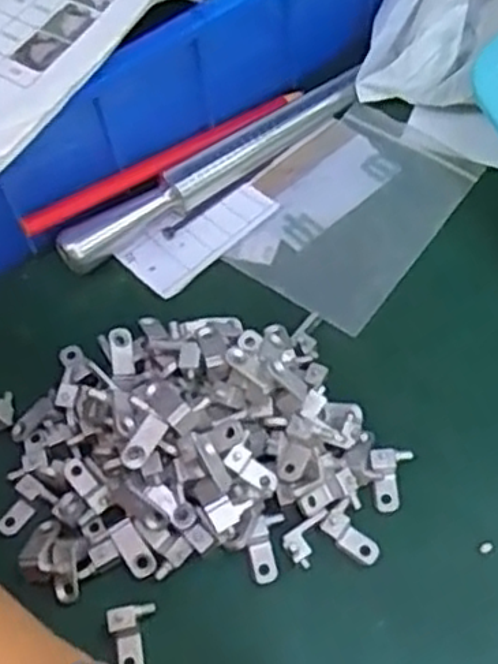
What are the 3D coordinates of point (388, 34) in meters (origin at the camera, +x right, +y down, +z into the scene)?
(0.072, -0.152, 0.425)

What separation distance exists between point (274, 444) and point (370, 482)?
41 mm

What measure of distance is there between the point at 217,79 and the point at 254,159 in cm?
4.3

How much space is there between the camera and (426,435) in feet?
1.15

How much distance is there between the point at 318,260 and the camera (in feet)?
1.31

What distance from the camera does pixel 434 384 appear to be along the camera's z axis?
36.1cm

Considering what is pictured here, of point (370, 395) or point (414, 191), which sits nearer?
point (370, 395)

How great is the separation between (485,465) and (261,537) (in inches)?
3.77

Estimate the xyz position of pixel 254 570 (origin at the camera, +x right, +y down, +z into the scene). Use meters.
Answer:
(0.002, 0.091, 0.326)

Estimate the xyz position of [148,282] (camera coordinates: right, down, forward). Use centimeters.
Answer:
(-4.8, -2.4, 40.6)

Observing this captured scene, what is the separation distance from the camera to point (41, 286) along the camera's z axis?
1.366 ft

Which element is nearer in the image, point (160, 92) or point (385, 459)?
point (385, 459)

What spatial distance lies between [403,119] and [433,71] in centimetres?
3.4

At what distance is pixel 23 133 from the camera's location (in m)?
0.33

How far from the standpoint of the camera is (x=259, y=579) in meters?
0.33

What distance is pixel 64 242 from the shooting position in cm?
39.6

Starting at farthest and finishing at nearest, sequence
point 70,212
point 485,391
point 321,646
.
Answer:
1. point 70,212
2. point 485,391
3. point 321,646

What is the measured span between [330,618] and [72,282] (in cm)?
19.8

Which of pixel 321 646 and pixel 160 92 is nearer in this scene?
pixel 321 646

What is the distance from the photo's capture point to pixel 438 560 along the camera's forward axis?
32.4cm

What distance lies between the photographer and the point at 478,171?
423 mm

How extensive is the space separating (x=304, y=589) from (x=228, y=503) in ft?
0.15

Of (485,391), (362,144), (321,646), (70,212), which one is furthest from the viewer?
(362,144)
